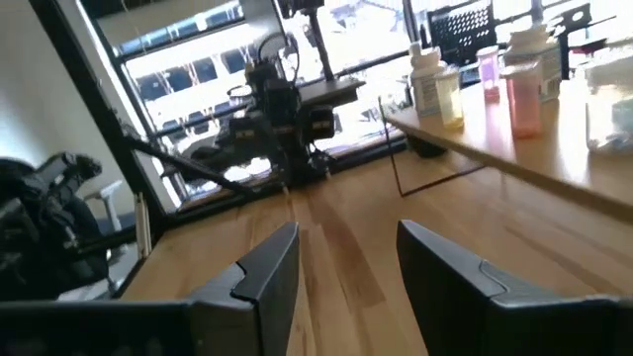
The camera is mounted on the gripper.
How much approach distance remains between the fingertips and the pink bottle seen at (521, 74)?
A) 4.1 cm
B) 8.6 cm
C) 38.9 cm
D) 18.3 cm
D)
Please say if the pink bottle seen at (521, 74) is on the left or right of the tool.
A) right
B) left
A)
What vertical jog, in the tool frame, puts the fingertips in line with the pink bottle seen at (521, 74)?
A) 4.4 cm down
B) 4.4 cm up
B)
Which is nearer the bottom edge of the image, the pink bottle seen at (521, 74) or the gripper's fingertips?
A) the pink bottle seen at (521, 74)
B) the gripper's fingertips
B)
